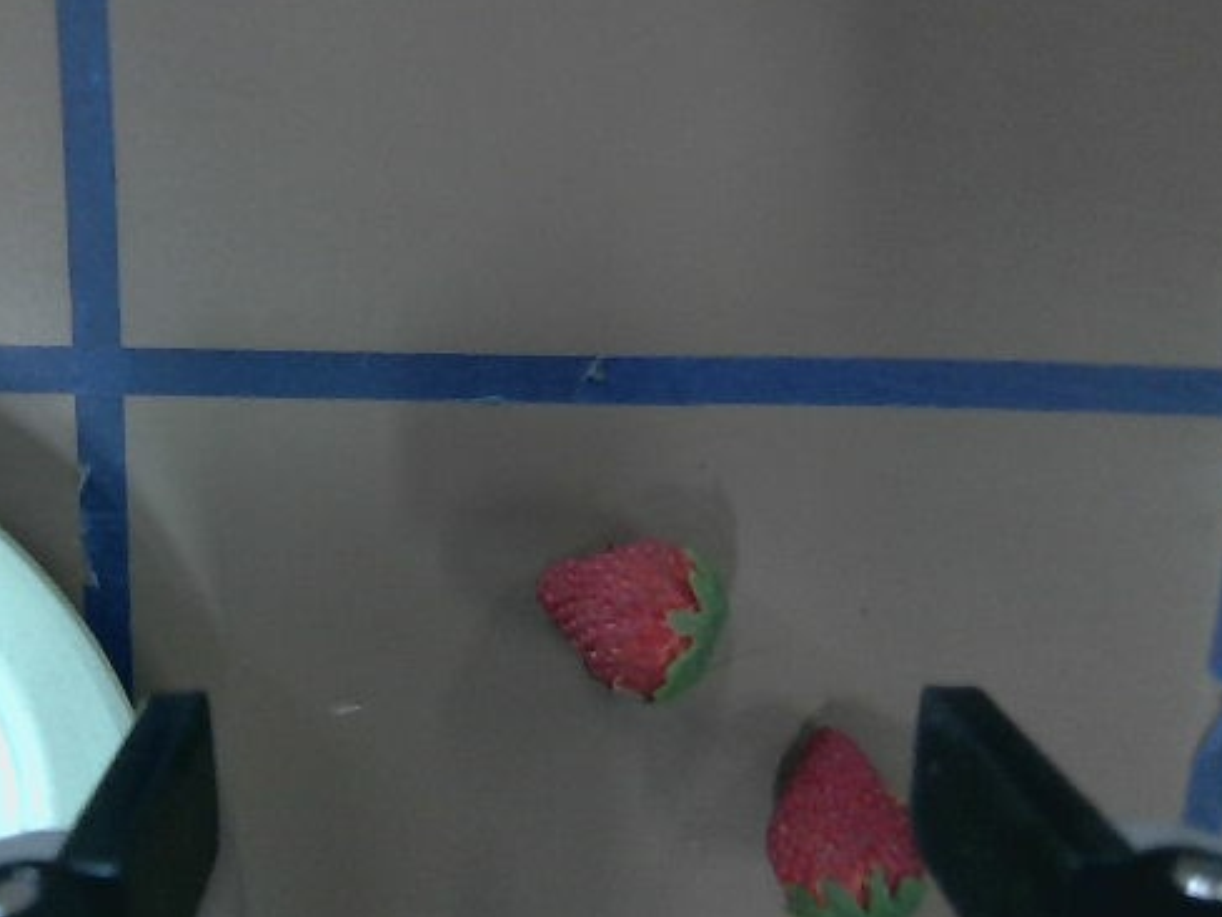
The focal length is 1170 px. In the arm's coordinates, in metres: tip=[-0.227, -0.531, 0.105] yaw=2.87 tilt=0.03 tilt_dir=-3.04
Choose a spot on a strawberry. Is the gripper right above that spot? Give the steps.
Strawberry: at (642, 610)
Where the gripper would land: (528, 551)
Gap right in the picture ~ 0.020 m
Gap up in the picture ~ -0.005 m
Picture right, in the arm's axes = (cos(yaw), sin(yaw)) = (cos(2.87), sin(2.87)) = (-0.963, 0.268)
Picture up, in the arm's axes = (-sin(yaw), cos(yaw)) = (-0.268, -0.963)
Move = gap right * picture right + gap up * picture up = 0.020 * (-0.963, 0.268) + (-0.005) * (-0.268, -0.963) = (-0.018, 0.010) m
Target = tip + move = (-0.227, -0.531) + (-0.018, 0.010) = (-0.245, -0.521) m
Distance to move = sqrt((-0.018)**2 + 0.010**2) = 0.021 m
Lined up (within 0.02 m)? 0.021 >= 0.02, so no
